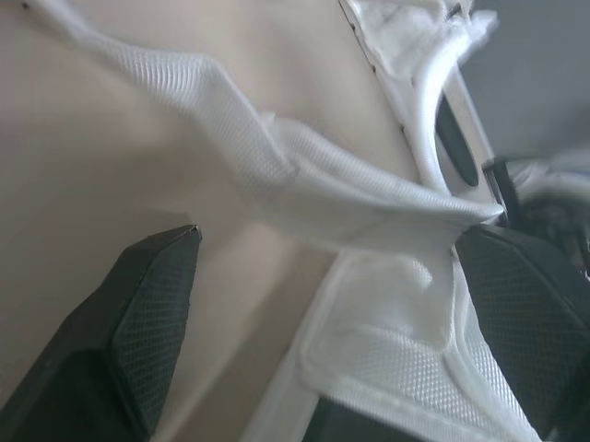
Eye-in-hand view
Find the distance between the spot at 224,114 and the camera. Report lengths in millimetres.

Depth: 91 mm.

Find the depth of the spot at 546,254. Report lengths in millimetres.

About 73 mm.

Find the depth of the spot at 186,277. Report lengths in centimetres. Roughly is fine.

8 cm or so.

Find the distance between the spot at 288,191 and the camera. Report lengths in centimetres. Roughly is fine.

Estimated at 9 cm.

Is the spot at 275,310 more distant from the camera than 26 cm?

No

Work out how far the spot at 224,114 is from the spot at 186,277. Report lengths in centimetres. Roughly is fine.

Somewhere around 4 cm.

